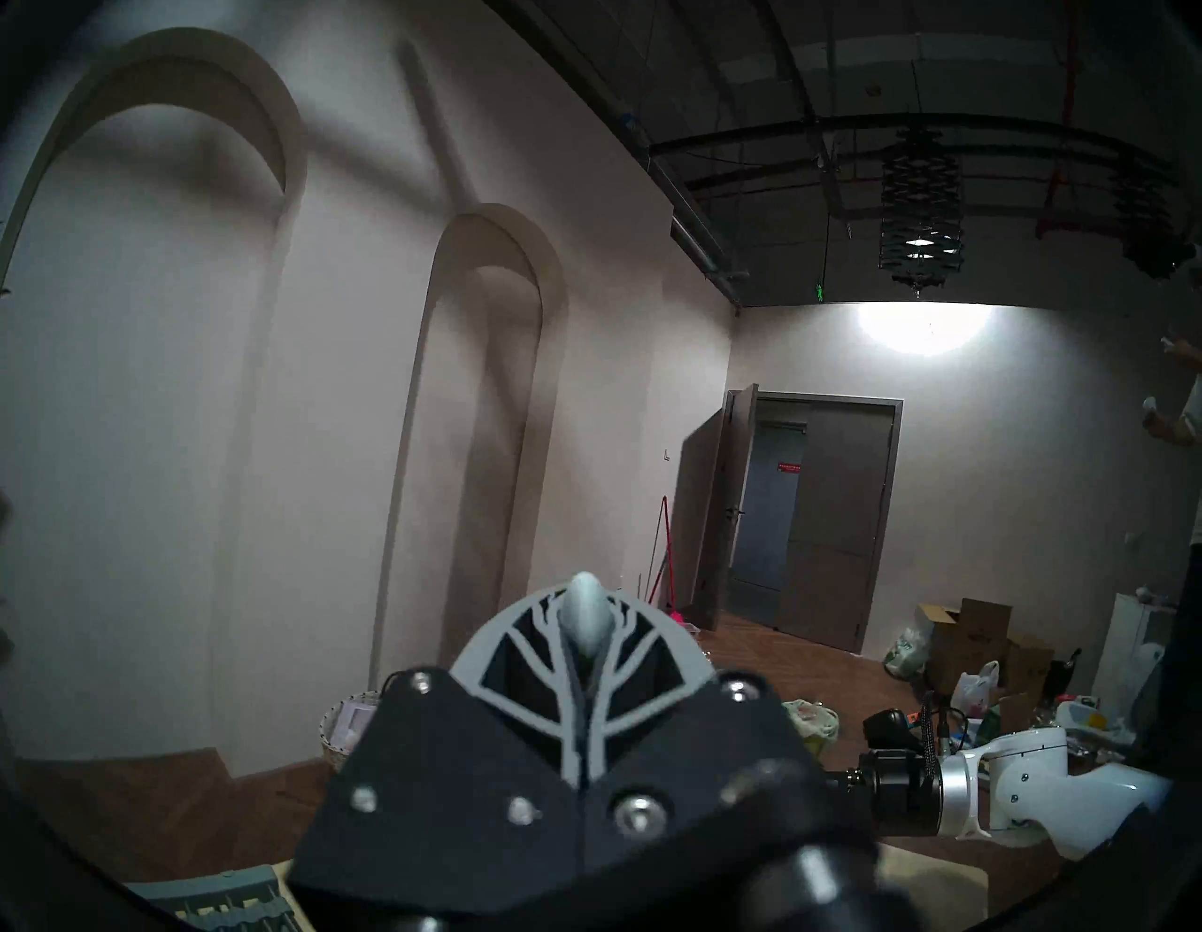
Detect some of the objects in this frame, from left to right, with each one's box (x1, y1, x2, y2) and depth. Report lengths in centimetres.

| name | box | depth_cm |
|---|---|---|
| white wicker basket | [319, 690, 379, 772] | 107.9 |
| gray door | [682, 384, 758, 630] | 422.8 |
| gray door | [731, 423, 806, 591] | 478.0 |
| gray door | [776, 403, 894, 651] | 377.9 |
| black ceiling light | [878, 125, 963, 296] | 155.1 |
| white plastic bag | [884, 627, 930, 680] | 313.3 |
| brown cardboard box | [916, 604, 1007, 697] | 262.3 |
| brown cardboard box | [949, 598, 1012, 639] | 258.8 |
| white plastic bag | [950, 660, 1000, 718] | 233.5 |

